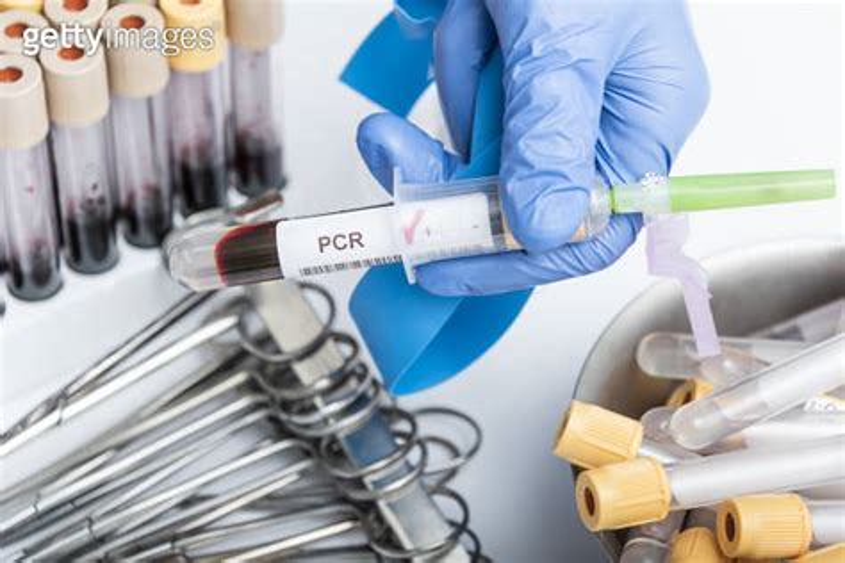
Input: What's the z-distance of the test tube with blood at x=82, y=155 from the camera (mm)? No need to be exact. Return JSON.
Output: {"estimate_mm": 660}
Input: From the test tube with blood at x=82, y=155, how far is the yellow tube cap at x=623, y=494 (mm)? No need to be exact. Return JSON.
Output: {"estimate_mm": 184}
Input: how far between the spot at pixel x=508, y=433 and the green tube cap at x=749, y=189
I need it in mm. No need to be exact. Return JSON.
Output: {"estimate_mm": 139}
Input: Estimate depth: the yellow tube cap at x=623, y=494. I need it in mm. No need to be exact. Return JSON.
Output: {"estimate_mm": 593}
